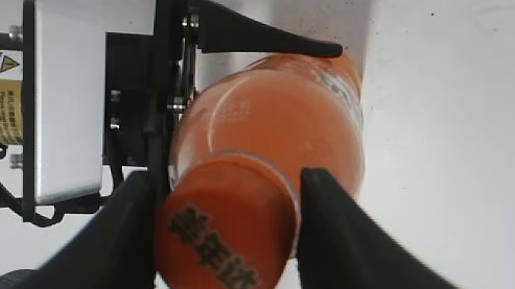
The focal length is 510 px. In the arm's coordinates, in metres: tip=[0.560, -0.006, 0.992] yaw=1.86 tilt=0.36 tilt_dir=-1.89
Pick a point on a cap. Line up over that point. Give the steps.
Cap: pixel (224, 239)
Where the gripper would land: (230, 207)
Offset right in the picture ≈ 0.004 m
Offset up in the picture ≈ 0.003 m
Picture right, in the arm's axes = (cos(yaw), sin(yaw)) = (cos(1.86), sin(1.86)) = (-0.285, 0.958)
Picture up, in the arm's axes = (-sin(yaw), cos(yaw)) = (-0.958, -0.285)
Move = offset right * picture right + offset up * picture up = 0.004 * (-0.285, 0.958) + 0.003 * (-0.958, -0.285) = (-0.004, 0.003) m
New position = tip + move = (0.560, -0.006) + (-0.004, 0.003) = (0.556, -0.003) m
Distance to move = sqrt((-0.004)^2 + 0.003^2) = 0.005 m
Lined up before moving (within 0.02 m)? 0.005 < 0.02, so yes
